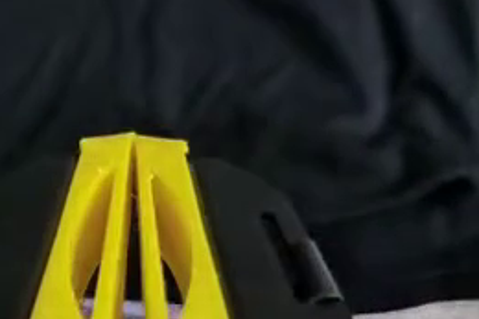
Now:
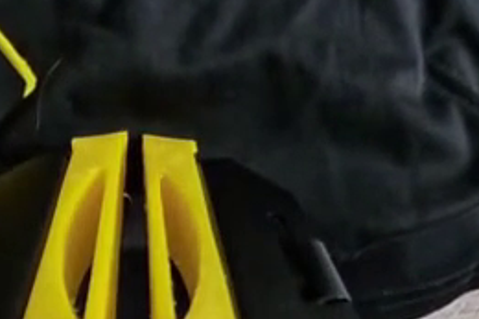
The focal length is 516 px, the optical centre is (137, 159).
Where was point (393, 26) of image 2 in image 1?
[349, 86]
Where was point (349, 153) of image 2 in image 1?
[293, 172]
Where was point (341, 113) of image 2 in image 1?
[290, 145]
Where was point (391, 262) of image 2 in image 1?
[342, 259]
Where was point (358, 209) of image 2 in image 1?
[296, 210]
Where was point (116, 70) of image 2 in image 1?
[142, 121]
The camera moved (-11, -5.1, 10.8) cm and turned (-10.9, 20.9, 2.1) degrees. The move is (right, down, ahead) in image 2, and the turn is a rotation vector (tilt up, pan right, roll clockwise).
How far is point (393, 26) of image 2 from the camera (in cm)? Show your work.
In image 1: (349, 86)
Lens distortion: too large to triangulate
Depth: about 23.1 cm
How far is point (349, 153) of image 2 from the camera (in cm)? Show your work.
In image 1: (293, 172)
Lens distortion: too large to triangulate
Depth: about 20.8 cm
